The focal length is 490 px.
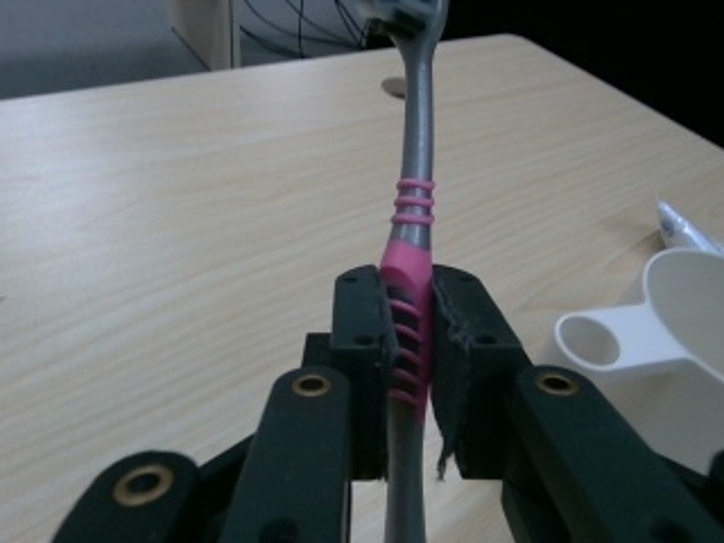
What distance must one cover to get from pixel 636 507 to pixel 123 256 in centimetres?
28.2

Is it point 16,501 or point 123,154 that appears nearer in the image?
point 16,501

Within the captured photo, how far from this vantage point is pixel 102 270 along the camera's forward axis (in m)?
0.268

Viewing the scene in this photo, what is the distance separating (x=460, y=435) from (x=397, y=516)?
0.027m

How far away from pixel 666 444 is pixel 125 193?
31.8 cm

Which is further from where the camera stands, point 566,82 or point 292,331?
point 566,82

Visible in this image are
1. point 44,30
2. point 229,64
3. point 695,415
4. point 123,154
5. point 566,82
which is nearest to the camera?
point 695,415

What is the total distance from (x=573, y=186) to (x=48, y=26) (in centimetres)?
223.1

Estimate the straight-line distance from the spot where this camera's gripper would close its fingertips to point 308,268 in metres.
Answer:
0.186

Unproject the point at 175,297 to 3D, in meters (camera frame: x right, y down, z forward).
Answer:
(-0.100, 0.014, 0.263)

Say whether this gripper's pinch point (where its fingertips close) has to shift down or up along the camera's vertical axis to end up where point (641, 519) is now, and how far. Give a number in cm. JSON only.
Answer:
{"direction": "down", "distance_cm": 1.6}

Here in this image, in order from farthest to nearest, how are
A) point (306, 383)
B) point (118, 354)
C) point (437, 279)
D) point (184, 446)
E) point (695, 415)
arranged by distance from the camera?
point (118, 354) > point (184, 446) > point (695, 415) > point (437, 279) > point (306, 383)

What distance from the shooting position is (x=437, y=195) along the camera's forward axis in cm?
36.8

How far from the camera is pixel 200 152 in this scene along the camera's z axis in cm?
35.8

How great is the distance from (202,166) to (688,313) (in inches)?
11.98

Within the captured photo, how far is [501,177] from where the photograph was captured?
39.8 cm

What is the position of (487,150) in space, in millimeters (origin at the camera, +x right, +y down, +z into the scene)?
(109, -105, 426)

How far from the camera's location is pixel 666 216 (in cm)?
33.7

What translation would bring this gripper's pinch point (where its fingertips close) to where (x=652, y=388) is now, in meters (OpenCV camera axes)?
(0.093, 0.034, 0.058)

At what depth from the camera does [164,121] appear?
14.98 inches

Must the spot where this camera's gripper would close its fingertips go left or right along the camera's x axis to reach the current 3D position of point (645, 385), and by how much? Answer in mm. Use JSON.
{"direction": "right", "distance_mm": 91}

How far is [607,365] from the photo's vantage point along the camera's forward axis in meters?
0.157

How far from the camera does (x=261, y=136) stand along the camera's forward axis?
0.385 m

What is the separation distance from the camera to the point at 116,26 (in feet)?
6.579

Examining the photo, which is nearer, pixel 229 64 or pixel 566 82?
pixel 566 82

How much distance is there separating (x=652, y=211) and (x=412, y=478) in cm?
39.3

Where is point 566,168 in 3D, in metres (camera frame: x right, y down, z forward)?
(0.179, -0.090, 0.427)
